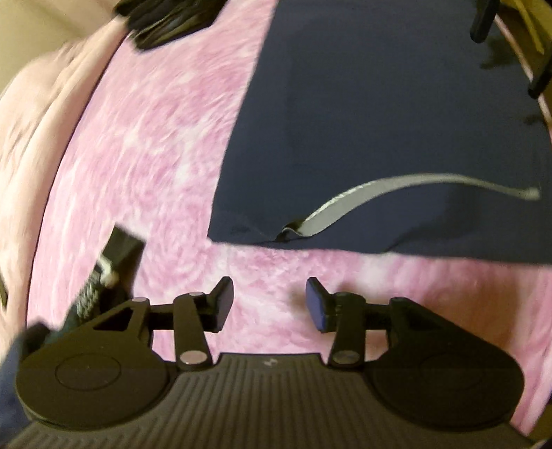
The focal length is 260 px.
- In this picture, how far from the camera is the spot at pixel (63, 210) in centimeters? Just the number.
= 49.4
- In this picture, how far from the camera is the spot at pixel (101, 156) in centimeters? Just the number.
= 45.2
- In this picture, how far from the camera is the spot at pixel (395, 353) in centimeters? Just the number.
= 5.8
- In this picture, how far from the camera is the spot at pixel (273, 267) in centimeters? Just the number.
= 22.6
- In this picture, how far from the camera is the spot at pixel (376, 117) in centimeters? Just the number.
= 19.7
